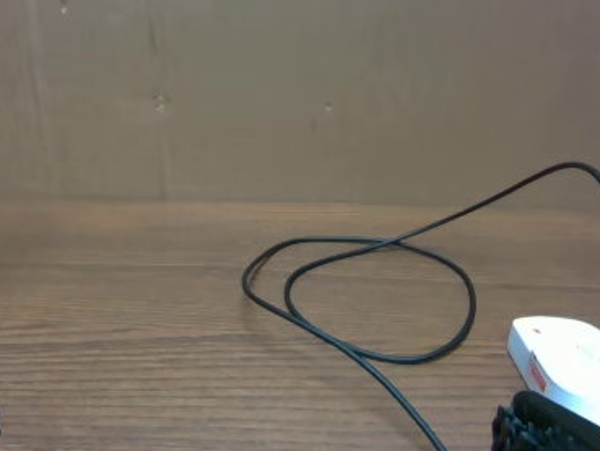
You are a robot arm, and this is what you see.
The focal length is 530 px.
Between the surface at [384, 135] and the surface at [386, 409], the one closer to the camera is the surface at [386, 409].
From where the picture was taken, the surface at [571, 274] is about 503 millimeters away.
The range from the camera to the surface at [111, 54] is 571 millimeters.
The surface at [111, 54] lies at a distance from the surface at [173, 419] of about 418 millimeters.
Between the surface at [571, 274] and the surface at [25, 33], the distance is 615 millimeters.
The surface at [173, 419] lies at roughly 327 millimeters from the camera.
